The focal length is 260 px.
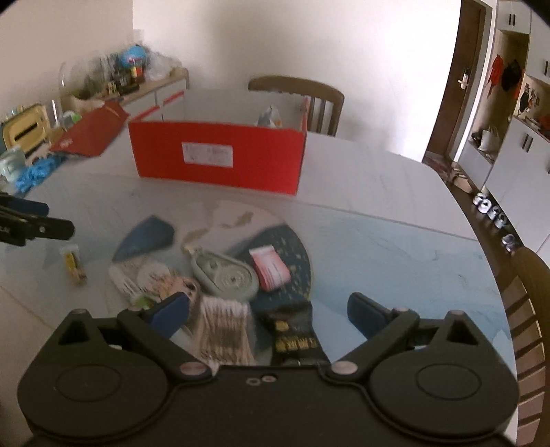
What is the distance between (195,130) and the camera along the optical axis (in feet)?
1.07

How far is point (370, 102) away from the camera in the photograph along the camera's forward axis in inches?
40.73

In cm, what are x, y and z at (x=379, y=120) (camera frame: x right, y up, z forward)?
(53.8, 56.7, 108.4)

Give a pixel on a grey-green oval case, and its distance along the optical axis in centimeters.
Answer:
[227,277], 25.6 centimeters

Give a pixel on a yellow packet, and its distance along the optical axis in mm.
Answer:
[74,263], 242 mm

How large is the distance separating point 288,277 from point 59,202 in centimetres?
42.7

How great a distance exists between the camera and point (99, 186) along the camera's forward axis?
0.39 m

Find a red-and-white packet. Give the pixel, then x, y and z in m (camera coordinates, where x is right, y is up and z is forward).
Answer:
(271, 266), at (0.002, -0.031, 0.258)

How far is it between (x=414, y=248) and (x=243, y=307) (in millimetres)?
255

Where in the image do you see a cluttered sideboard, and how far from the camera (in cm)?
(137, 79), 94.0 cm

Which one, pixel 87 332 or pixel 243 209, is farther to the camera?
pixel 243 209

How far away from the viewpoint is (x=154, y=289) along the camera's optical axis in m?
0.22

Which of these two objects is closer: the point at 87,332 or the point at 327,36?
the point at 87,332

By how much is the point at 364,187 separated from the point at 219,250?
27.8 centimetres

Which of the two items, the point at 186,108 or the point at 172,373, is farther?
the point at 186,108

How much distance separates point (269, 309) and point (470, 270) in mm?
310

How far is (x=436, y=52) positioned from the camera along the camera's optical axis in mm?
751

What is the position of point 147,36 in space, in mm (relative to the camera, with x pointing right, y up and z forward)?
(-643, 1056, 926)

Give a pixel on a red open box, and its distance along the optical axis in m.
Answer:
(220, 155), 0.353 m

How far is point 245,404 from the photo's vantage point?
46mm

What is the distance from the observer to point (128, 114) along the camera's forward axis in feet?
1.95

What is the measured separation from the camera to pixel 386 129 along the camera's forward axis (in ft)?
3.62
